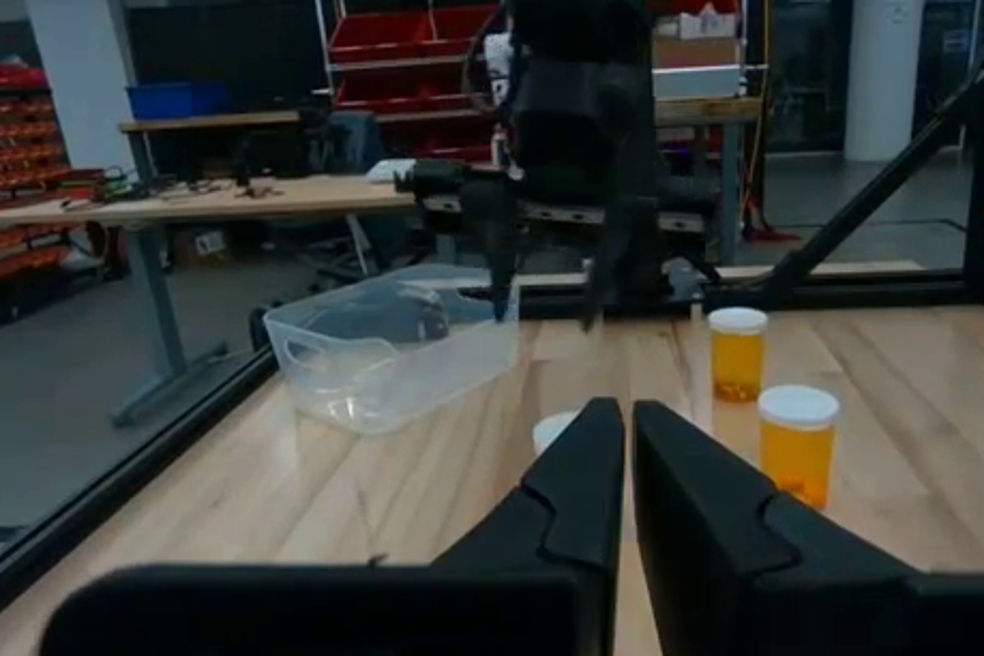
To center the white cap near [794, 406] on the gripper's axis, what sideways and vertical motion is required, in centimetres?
12 to the right; 13 down
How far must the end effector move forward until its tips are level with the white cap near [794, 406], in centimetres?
27
